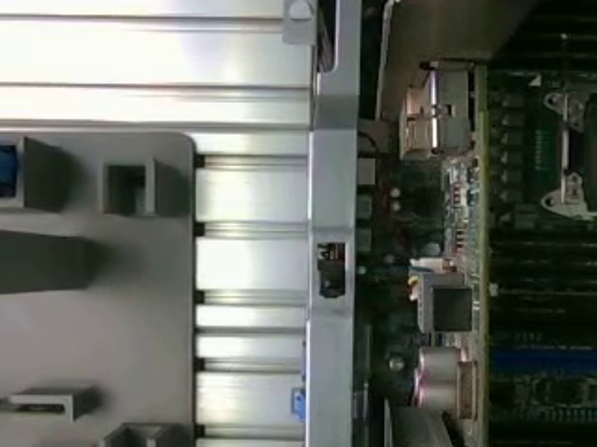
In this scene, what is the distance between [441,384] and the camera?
0.483 ft

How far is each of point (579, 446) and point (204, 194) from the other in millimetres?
259

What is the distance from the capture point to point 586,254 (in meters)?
0.39

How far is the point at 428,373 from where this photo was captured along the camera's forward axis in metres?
0.15

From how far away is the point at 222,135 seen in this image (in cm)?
44.1

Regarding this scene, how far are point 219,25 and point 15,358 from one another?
0.23 m

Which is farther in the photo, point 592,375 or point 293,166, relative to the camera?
point 293,166

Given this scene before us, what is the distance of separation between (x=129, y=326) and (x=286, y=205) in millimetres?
115

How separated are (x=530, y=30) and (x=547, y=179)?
83 millimetres

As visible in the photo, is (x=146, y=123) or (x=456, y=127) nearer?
(x=456, y=127)

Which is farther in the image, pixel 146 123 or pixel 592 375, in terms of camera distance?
pixel 146 123

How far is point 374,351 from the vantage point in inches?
15.95

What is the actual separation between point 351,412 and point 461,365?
12.4 centimetres

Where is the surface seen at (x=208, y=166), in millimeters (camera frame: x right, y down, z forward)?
(-51, -32, 441)

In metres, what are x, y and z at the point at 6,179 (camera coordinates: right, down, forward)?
(-0.150, -0.022, 0.404)

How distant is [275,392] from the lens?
0.43 m

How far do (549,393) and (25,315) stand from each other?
0.31m

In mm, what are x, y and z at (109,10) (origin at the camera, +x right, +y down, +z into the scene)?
(-108, -123, 452)

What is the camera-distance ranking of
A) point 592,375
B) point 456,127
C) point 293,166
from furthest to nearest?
point 293,166, point 592,375, point 456,127

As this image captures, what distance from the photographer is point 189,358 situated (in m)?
0.43

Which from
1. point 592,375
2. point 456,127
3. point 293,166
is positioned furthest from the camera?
point 293,166

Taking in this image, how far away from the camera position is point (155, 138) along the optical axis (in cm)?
44.2

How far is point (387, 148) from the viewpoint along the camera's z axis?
1.275ft
